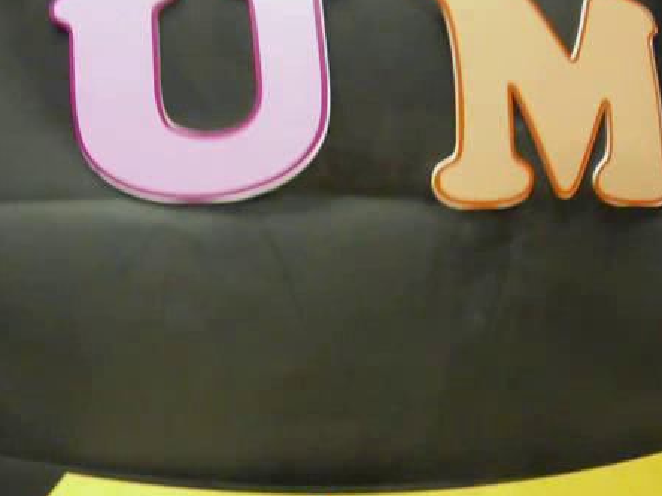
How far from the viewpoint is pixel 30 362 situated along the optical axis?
16.48 inches

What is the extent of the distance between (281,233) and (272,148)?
0.295 ft

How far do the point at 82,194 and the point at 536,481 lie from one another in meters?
0.616

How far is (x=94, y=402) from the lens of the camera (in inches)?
17.00

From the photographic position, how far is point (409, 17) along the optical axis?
41.5cm

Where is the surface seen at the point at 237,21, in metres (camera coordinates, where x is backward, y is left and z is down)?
(-0.415, 0.074, -0.257)

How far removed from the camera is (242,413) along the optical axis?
1.477 ft

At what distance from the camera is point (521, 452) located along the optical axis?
49.5 centimetres

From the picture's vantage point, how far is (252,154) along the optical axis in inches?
16.81

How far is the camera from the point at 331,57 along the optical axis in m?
0.418

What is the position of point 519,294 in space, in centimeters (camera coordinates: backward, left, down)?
(-45.8, -19.7, 4.7)

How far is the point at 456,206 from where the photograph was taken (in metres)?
0.440

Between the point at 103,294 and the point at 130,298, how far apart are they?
29mm

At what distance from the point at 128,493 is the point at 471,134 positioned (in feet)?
1.746

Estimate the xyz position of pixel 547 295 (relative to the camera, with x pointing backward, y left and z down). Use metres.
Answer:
(-0.461, -0.234, 0.049)

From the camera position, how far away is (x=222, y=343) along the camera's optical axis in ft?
1.439

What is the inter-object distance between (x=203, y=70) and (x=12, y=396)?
1.508 feet

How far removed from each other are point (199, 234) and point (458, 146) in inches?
10.42
